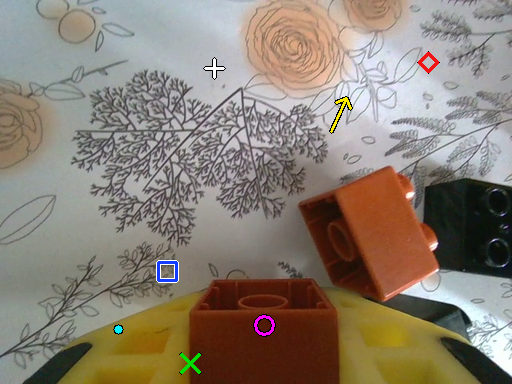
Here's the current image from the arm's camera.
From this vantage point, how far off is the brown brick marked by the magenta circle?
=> Looks like 2.5 in.
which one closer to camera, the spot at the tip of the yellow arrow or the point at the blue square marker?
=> That would be the point at the blue square marker.
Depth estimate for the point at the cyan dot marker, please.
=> Its depth is about 2.7 in.
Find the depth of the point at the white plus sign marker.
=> Looks like 4.4 in.
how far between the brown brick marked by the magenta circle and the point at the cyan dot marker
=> It's about 1.3 in.
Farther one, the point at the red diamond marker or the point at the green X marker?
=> The point at the red diamond marker is further.
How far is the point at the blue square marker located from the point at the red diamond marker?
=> 5.2 in
